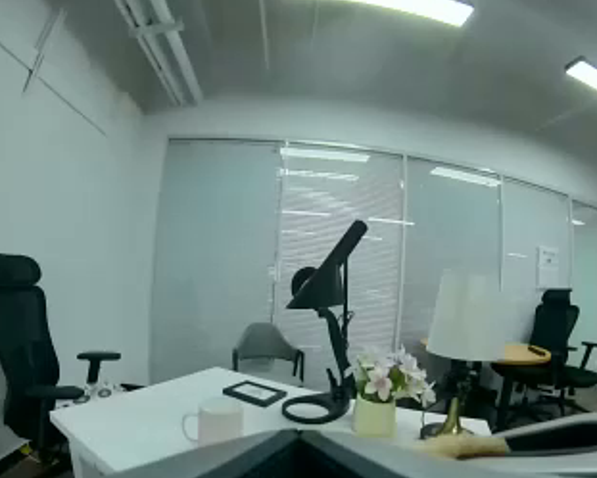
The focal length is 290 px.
Pixel [292, 225] vs the cup at [210, 421]: is the first one farther from the camera? Answer yes or no. yes
By how much does the camera's distance to pixel [523, 85] exceed its distance to pixel [127, 448]? No need to be exact. Tell me briefly. Estimated 7ft.
What's the straight distance from the cup at [210, 421] over to pixel [292, 225]? No need to be exact. Tell me briefly. About 7ft.
How far is pixel [215, 35] from where the picture was taken? No need to be exact. Answer in a sentence. Pixel [215, 35] sits about 8ft away.
For this image, determine the depth of pixel [350, 187]. No need to be exact. Tell me briefly. Depth: 8ft.
Find the distance between pixel [415, 333] and the camera. No need to be exact. Answer in a sentence. The depth is 8ft.
How far into the scene is pixel [183, 221], counting from the camera? No need to be exact. Answer in a sentence. Its depth is about 8ft.
